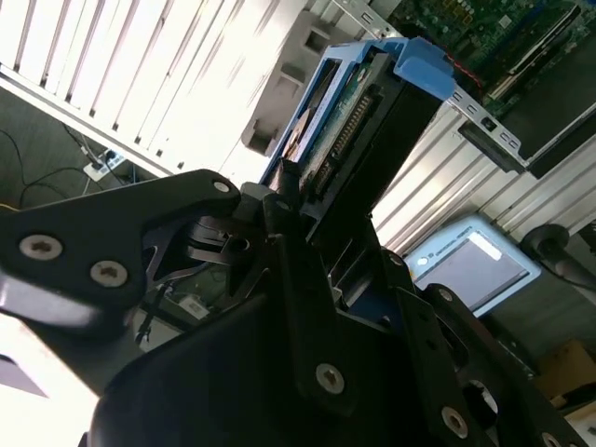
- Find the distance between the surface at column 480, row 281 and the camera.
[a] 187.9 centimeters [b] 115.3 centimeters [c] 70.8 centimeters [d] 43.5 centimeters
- [c] 70.8 centimeters
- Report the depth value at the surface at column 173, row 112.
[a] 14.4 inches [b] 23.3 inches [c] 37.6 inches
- [b] 23.3 inches
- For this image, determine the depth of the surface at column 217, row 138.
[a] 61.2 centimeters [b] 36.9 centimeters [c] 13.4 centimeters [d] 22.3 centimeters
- [a] 61.2 centimeters
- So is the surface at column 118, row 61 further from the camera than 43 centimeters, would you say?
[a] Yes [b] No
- [a] Yes
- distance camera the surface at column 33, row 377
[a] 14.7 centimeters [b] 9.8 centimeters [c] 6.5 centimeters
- [c] 6.5 centimeters
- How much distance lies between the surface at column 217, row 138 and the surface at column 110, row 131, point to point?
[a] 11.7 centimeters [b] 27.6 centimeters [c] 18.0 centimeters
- [c] 18.0 centimeters
